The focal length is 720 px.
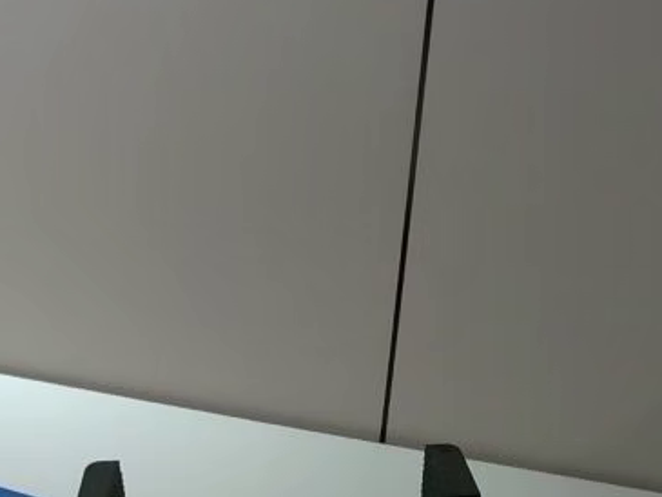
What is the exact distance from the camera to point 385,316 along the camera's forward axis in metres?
0.535

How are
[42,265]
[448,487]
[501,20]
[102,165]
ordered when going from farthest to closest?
[42,265]
[102,165]
[501,20]
[448,487]

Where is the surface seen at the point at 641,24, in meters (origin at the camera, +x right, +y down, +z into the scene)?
(0.179, -0.130, 0.446)

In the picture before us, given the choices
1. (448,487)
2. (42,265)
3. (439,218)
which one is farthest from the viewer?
(42,265)

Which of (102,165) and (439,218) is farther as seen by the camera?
(102,165)

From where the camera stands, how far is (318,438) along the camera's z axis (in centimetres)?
56.2

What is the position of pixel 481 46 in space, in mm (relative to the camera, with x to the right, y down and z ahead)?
(93, -126, 467)

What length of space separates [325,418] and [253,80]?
26.8 centimetres

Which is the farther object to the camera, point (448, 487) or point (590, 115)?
point (590, 115)

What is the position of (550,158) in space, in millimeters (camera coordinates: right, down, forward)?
(139, -57, 479)

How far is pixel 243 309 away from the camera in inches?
21.97

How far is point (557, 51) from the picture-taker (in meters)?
0.460

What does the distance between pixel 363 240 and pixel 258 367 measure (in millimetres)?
140

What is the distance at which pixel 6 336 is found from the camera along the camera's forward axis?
0.614 m

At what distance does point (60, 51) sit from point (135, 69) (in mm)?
61

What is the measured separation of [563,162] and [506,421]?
19.5 cm

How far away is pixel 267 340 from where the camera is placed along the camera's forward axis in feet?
1.844

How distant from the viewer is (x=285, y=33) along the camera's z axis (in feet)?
1.598

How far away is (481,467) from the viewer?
54.2cm

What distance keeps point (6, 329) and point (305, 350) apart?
27.7 cm

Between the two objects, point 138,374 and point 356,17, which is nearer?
point 356,17

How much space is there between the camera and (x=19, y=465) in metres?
0.497

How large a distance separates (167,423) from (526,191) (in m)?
0.325
